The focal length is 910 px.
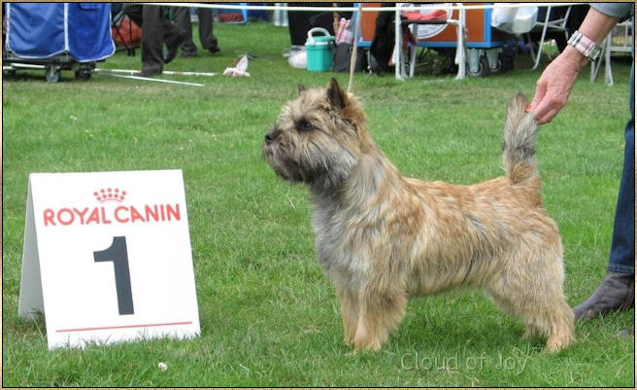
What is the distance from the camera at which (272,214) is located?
214 inches

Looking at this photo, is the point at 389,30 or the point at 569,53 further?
the point at 389,30

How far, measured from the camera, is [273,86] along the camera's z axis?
10.8 metres

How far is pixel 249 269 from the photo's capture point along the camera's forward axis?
4.46 metres

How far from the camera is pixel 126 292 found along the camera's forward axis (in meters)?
3.38

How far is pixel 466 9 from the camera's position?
1147 centimetres

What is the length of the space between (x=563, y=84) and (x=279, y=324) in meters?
1.49

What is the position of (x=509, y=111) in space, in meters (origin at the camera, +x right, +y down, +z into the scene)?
(0.76, -0.33, 3.62)

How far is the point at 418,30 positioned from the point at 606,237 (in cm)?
760

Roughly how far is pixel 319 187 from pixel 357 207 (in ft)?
0.53

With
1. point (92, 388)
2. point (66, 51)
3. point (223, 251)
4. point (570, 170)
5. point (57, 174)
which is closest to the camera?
point (92, 388)

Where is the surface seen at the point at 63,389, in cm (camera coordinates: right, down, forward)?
(-82, 63, 293)

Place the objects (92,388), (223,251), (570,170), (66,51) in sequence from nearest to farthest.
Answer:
(92,388)
(223,251)
(570,170)
(66,51)

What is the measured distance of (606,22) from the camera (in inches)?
141

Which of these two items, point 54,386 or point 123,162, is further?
point 123,162

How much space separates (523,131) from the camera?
360cm

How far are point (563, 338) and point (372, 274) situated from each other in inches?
32.7

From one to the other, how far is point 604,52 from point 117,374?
1067 centimetres

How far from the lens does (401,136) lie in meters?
7.60

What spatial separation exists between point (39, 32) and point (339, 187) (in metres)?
8.38

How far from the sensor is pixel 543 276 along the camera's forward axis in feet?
11.5

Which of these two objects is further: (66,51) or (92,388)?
(66,51)

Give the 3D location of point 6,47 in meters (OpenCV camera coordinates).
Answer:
(-3.75, -1.77, 10.90)
